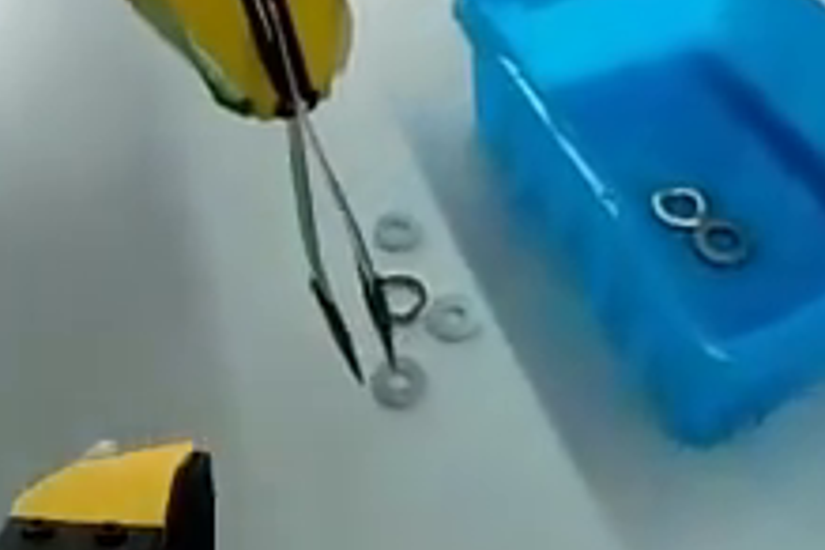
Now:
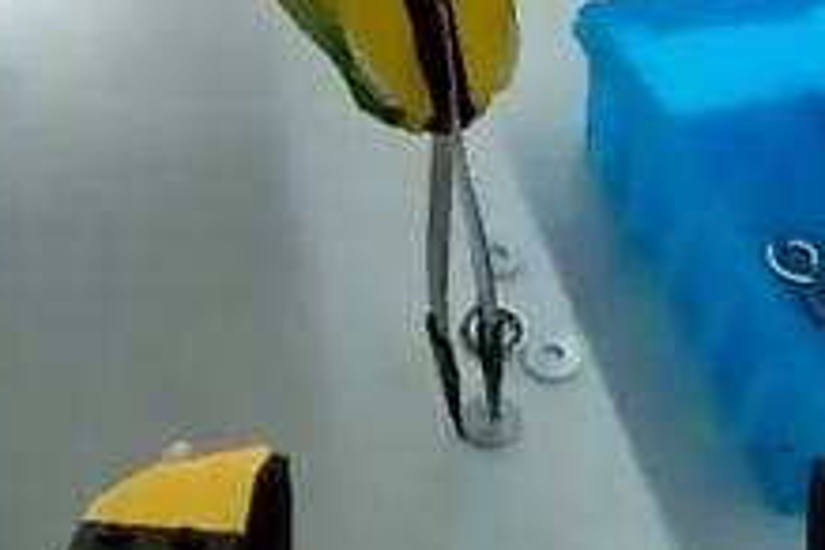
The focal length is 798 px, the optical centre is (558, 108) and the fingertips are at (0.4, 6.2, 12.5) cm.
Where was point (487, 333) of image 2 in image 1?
[374, 299]
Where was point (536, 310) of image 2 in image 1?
[438, 276]
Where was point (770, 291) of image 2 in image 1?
[655, 237]
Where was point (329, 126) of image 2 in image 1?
[213, 127]
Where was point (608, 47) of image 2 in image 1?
[486, 23]
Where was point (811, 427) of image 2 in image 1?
[699, 359]
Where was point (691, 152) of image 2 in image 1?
[574, 115]
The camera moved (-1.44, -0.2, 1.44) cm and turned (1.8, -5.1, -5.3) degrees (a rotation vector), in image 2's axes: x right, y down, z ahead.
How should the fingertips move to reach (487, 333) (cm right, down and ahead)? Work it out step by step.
Match in image 1: (374, 299)
Lens distortion: too large to triangulate
Depth by eye ≈ 20.7 cm
Right of the camera ≈ -1.9 cm
Down from the camera ≈ 6.0 cm
Offset = (right, down, depth) − fingertips = (-1.9, 6.0, 20.7) − (0.4, 6.2, 12.5) = (-2.3, -0.2, 8.2) cm
Between the fingers? no
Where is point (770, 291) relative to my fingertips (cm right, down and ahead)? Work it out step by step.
Match in image 1: (655, 237)
Lens distortion: too large to triangulate
Depth by eye ≈ 17.1 cm
Right of the camera ≈ 4.8 cm
Down from the camera ≈ 4.1 cm
Offset = (right, down, depth) − fingertips = (4.8, 4.1, 17.1) − (0.4, 6.2, 12.5) = (4.4, -2.1, 4.6) cm
Between the fingers? no
